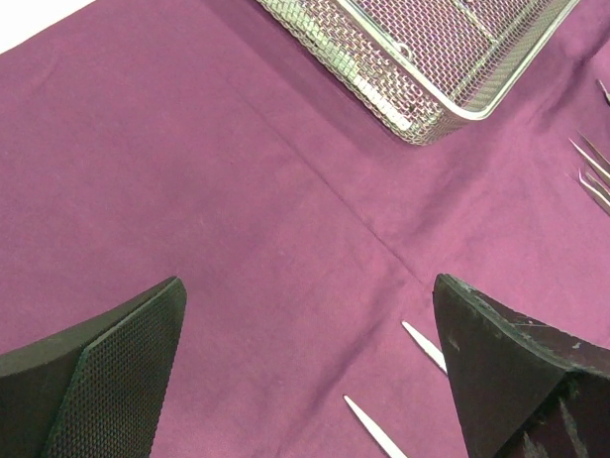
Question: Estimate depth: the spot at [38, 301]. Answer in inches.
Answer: 9.6 in

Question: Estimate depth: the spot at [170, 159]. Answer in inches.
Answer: 11.3 in

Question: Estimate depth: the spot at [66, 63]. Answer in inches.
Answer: 11.2 in

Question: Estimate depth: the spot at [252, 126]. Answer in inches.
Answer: 12.3 in

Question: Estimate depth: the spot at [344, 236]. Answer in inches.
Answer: 12.3 in

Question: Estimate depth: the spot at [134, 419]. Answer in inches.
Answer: 4.1 in

